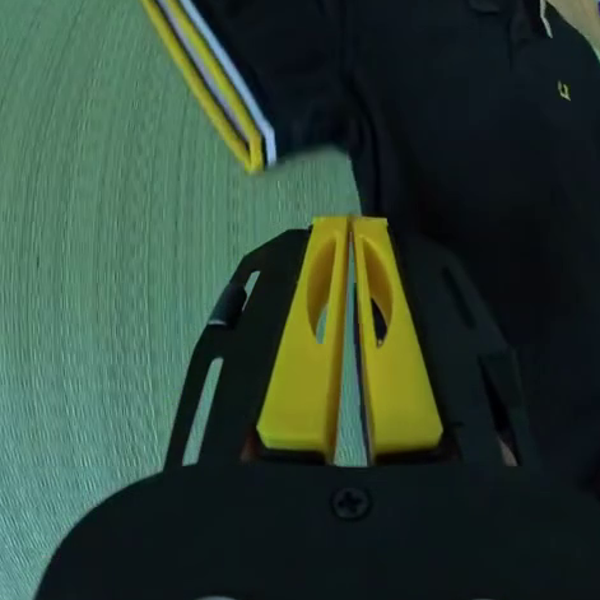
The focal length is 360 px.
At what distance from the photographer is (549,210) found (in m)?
0.30

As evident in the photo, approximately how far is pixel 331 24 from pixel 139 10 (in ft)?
0.47

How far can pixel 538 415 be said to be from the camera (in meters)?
0.29

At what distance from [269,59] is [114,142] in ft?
0.37

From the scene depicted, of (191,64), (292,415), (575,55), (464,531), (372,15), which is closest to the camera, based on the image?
(464,531)

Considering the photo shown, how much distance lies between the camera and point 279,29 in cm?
20.1

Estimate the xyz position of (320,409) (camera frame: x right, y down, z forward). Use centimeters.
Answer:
(0.4, 2.2, 7.1)

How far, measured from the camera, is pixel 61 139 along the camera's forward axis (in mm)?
176

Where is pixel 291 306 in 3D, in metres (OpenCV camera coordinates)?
(-0.002, 0.002, 0.090)

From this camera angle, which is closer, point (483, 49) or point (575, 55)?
point (483, 49)

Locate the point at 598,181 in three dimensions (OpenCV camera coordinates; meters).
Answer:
(0.395, -0.143, 0.348)

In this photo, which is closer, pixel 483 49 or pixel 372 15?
pixel 372 15

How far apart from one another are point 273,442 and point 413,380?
0.102 feet

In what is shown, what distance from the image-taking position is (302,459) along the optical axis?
0.224 feet

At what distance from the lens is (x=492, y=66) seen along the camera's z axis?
0.933ft

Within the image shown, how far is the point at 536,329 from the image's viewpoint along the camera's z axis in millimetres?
288

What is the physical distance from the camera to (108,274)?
190 mm

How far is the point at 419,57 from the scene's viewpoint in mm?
249

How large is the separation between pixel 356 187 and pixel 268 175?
0.210ft

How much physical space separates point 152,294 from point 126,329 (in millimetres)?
24

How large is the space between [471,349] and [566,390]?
336 mm

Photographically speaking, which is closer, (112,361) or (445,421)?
(445,421)

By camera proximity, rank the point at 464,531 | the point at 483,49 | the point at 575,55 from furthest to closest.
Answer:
the point at 575,55 > the point at 483,49 > the point at 464,531
